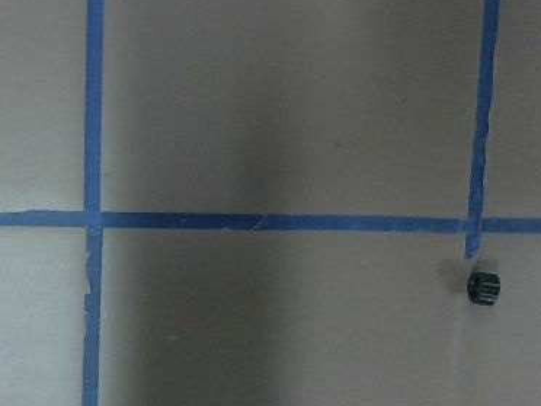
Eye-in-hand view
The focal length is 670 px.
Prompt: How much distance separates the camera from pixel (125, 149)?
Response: 40.7 cm

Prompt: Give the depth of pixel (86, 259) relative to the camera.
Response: 41.0 cm

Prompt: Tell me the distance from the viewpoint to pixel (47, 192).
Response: 40.2 cm

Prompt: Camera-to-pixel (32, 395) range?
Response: 41.4 cm

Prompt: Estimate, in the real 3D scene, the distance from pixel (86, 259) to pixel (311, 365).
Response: 16.1 cm

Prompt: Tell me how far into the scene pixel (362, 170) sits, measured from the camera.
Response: 43.4 cm

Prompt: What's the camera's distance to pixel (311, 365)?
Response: 44.3 cm

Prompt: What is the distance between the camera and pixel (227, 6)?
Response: 40.8 cm

